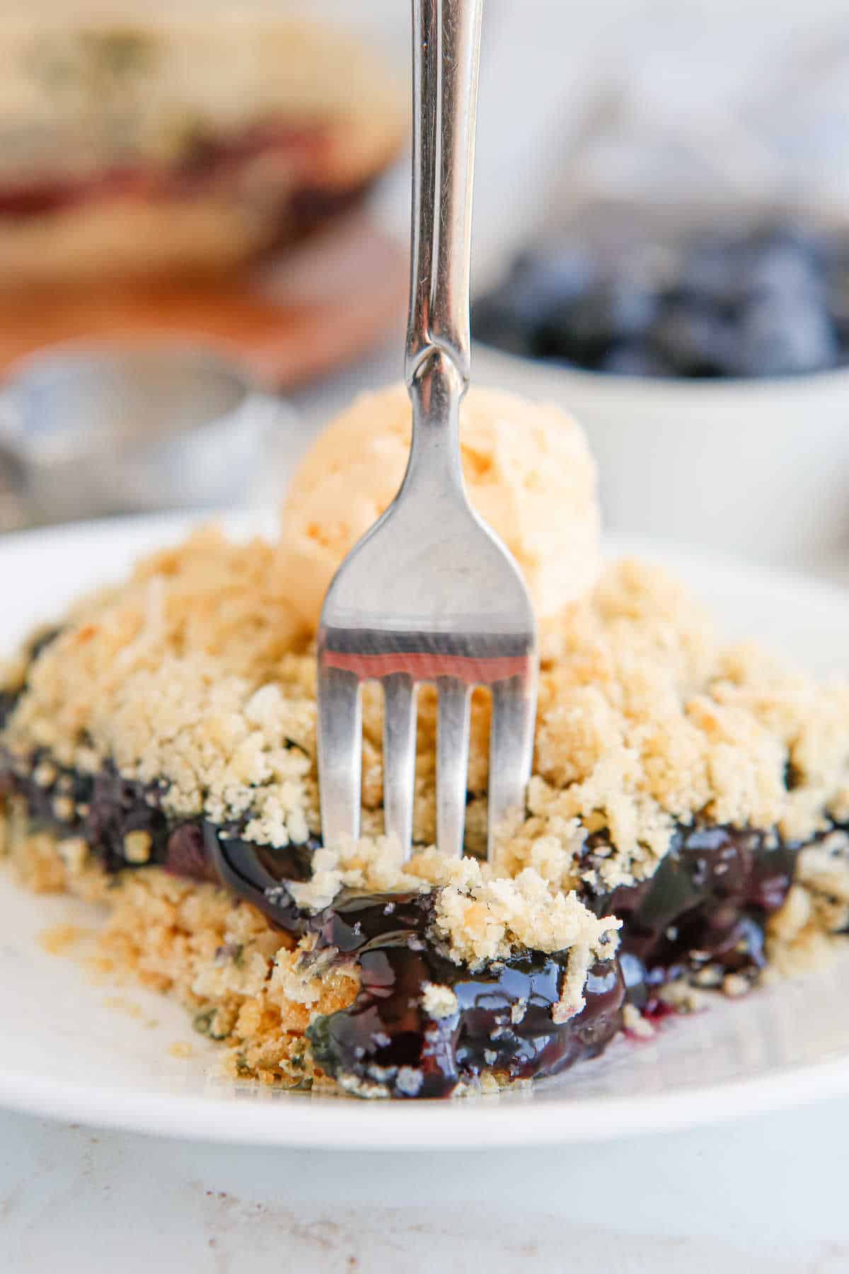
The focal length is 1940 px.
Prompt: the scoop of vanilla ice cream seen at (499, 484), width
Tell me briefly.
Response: Roughly 4.5 centimetres.

